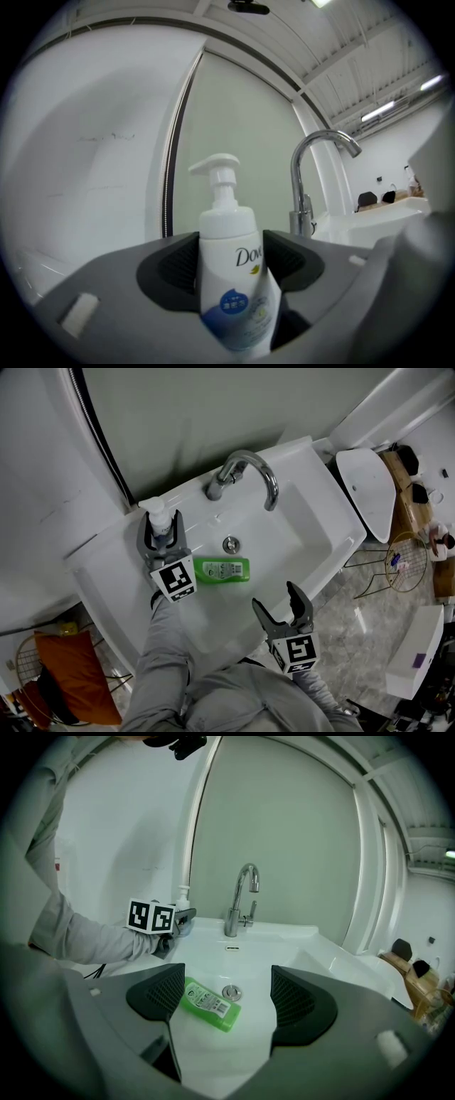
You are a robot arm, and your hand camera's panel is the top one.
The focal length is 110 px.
(1) how far behind the pump bottle at (229, 249), depth-wise, is the spot at pixel (315, 146)?
Solution: 42.8 in
(2) between the spot at pixel (155, 224) and the spot at pixel (258, 202) which is further from camera
Solution: The spot at pixel (258, 202)
(3) distance camera the spot at pixel (326, 171)
Solution: 40.1 in
